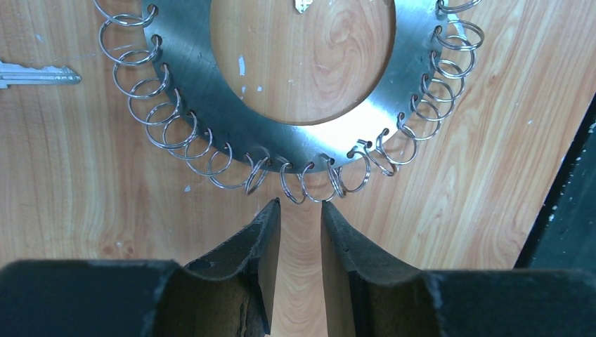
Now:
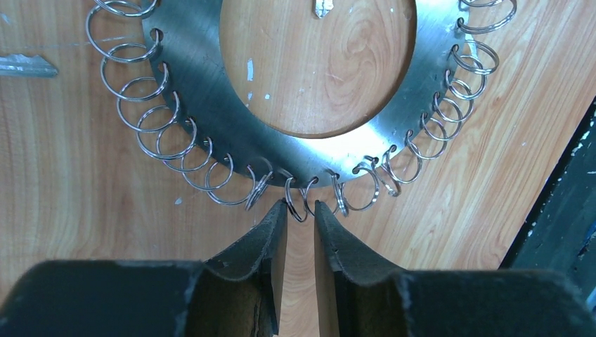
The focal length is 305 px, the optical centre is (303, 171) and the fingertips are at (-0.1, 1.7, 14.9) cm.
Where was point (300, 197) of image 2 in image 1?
[298, 182]
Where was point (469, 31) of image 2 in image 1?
[450, 11]
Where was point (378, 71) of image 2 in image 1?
[363, 58]
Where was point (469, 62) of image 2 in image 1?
[456, 42]
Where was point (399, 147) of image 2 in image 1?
[392, 130]
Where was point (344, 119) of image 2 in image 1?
[334, 105]
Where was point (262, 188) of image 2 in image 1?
[261, 174]
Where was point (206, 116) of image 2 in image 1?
[204, 109]
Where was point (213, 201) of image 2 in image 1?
[217, 187]
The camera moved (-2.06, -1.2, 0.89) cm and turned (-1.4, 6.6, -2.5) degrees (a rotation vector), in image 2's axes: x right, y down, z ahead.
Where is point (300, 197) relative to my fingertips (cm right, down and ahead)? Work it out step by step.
In image 1: (298, 182)
Lens distortion: small
With the camera's turn undone = (298, 182) rotated by (1.4, -6.6, 2.5) degrees = (262, 174)
Shift in x = 262 - 300 = -38 px
Pixels from centre = 262 - 303 = -41 px
Depth = (focal length · move right - pixels from centre · move ahead) / shift = (305 · (-2.06) - (-41) · 0.89) / (-38) = (-628.3 - (-36.49)) / (-38) = -591.81 / (-38) = 15.6 cm
Right of the camera = (x - centre x) · depth / focal length = (300 - 303) · 15.6 / 305 = -0.2 cm
Down from the camera = (y - centre y) · depth / focal length = (197 - 171) · 15.6 / 305 = 1.3 cm
From the fingertips = (right, down, depth) - fingertips = (-0.2, 1.3, 15.6) - (-0.1, 1.7, 14.9) = (-0.1, -0.4, 0.7) cm
Between the fingers? maybe
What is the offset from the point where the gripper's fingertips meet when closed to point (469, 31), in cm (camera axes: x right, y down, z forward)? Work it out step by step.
In image 1: (450, 11)
Lens distortion: small
With the camera's turn undone = (450, 11) rotated by (1.4, -6.6, 2.5) degrees = (417, 15)
Shift in x = 417 - 469 = -52 px
Pixels from centre = 417 - 303 = 114 px
Depth = (focal length · move right - pixels from centre · move ahead) / shift = (305 · (-2.06) - 114 · 0.89) / (-52) = (-628.3 - 101.46) / (-52) = -729.76 / (-52) = 14.0 cm
Right of the camera = (x - centre x) · depth / focal length = (469 - 303) · 14.0 / 305 = 7.6 cm
Down from the camera = (y - centre y) · depth / focal length = (31 - 171) · 14.0 / 305 = -6.4 cm
From the fingertips = (right, down, depth) - fingertips = (7.6, -6.4, 14.0) - (-0.1, 1.7, 14.9) = (7.7, -8.1, -0.9) cm
Between the fingers? no
